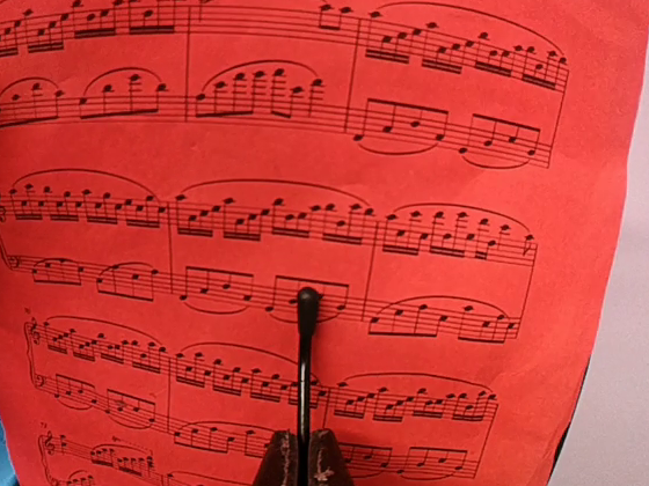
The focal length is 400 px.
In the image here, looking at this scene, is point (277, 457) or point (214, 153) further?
point (214, 153)

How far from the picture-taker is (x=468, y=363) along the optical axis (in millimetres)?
118

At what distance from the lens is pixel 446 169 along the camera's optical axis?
106 mm

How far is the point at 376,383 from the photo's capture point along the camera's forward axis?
0.395 ft

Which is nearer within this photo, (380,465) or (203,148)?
(203,148)

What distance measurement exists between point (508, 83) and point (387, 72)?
0.117ft

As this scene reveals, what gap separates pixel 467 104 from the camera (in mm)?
100

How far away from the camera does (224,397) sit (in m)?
0.12

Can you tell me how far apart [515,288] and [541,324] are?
0.02 m

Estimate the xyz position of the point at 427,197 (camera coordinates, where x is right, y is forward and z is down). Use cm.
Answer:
(2.8, 10.7, -1.3)

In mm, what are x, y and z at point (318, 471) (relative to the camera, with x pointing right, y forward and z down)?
(-1, 72, 47)

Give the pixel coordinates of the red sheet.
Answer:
(462, 139)

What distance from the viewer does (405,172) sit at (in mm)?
106

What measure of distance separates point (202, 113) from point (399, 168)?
55 millimetres

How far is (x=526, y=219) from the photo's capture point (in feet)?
0.36

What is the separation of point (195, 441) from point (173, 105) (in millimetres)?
113

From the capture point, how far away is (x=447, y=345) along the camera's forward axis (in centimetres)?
11.7
